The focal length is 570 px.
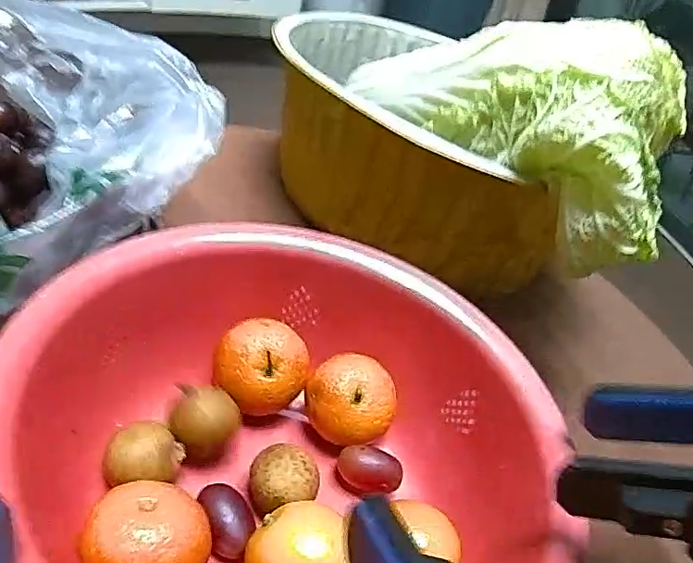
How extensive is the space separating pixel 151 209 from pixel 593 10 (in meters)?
2.933

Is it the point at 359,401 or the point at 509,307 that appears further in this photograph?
the point at 509,307

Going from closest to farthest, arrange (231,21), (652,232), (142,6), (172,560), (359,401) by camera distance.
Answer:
1. (172,560)
2. (359,401)
3. (652,232)
4. (142,6)
5. (231,21)

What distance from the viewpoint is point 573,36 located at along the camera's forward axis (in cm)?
26.1

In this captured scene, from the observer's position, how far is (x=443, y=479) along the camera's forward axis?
21.7cm

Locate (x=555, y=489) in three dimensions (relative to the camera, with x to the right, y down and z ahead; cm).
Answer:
(6.3, 5.6, 15.0)

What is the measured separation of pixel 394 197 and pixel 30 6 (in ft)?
0.733

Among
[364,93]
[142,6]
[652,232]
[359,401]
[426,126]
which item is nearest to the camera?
[359,401]

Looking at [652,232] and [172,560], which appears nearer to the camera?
[172,560]

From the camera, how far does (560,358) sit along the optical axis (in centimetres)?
33.4

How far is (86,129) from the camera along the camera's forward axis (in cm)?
22.9

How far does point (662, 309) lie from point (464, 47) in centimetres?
163.4

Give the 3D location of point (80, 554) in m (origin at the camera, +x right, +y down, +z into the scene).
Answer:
(-0.073, 0.078, 0.137)

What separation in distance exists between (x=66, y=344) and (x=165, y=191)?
0.086 m

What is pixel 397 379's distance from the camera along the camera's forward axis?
0.239 meters

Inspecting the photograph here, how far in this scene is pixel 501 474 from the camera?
199mm

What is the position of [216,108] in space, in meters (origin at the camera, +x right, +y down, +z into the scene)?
(-0.056, -0.081, 0.253)

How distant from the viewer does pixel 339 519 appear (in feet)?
0.551

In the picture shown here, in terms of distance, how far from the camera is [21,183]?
0.806ft

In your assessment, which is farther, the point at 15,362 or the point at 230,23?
the point at 230,23

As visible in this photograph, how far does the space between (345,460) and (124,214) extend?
0.420 feet

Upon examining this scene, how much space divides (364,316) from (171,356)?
0.081 metres

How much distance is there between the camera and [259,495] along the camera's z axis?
18.4 centimetres
